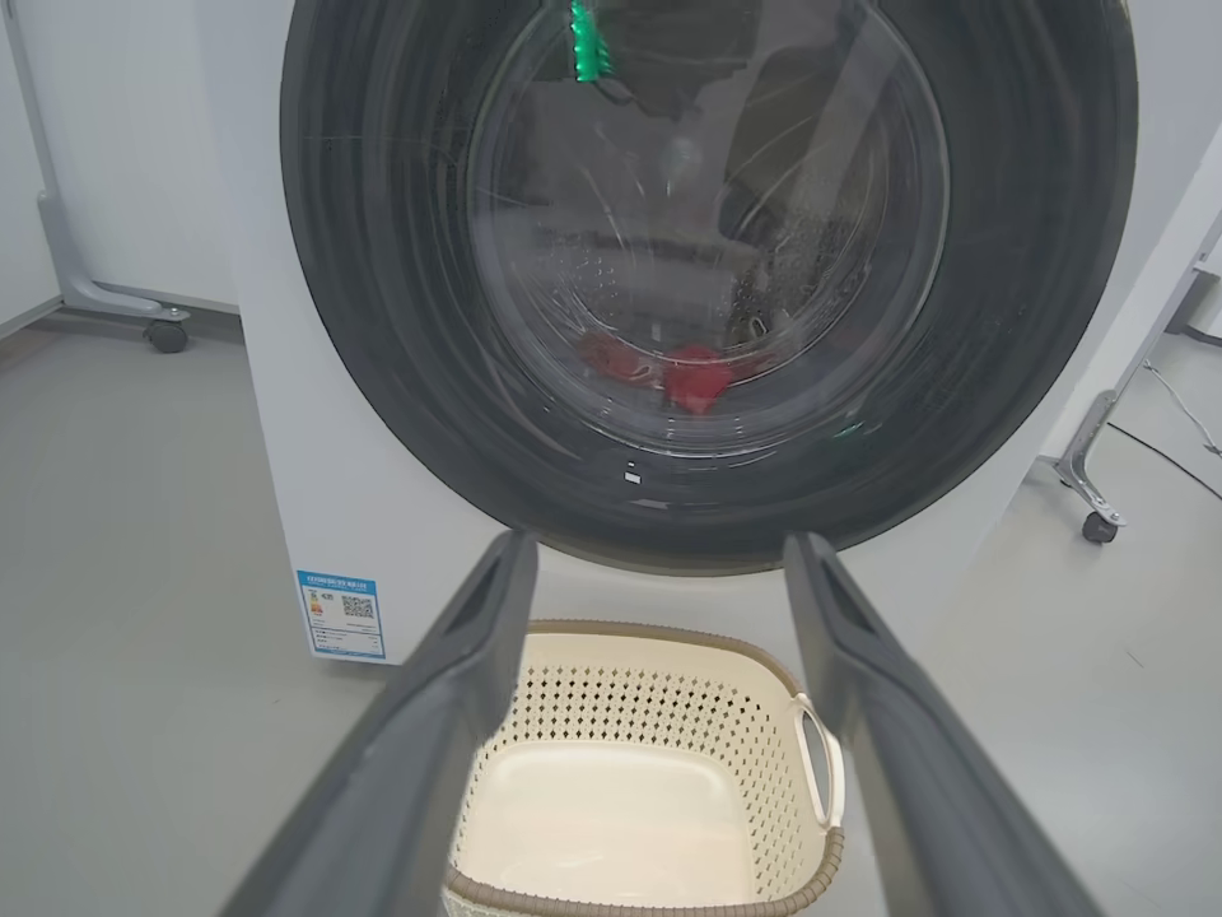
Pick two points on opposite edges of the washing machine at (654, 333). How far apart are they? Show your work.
True size: about 53.0 cm
Edges: (246, 333), (1085, 333)
Apparent size = 1085 - 246 = 839 px
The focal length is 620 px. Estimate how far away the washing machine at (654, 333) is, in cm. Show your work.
Depth = focal length * true size / apparent size = 620 * 53.0 / 839 = 39.2 cm
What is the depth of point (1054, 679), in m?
0.802
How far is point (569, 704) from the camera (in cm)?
55.9
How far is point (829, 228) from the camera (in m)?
0.410
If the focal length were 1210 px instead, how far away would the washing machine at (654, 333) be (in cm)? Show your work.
Depth = focal length * true size / apparent size = 1210 * 53.0 / 839 = 76.4 cm
